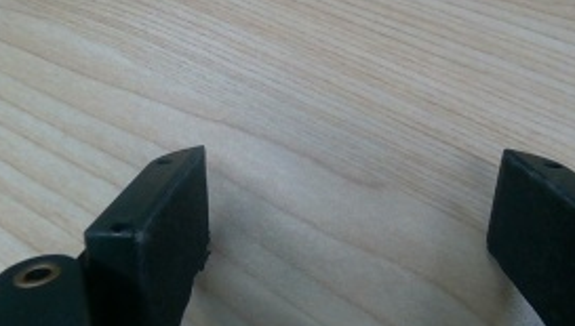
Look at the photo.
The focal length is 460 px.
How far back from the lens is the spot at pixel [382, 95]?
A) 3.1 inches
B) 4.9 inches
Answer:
B
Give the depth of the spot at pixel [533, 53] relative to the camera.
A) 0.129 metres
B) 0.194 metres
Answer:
A
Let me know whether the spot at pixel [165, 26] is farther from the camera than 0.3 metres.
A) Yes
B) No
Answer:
B
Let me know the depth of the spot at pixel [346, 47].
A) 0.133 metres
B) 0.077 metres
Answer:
A
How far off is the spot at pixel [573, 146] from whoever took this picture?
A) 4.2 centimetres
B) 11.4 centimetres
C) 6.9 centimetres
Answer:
B
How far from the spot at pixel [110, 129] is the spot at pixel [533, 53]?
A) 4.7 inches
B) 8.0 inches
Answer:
A
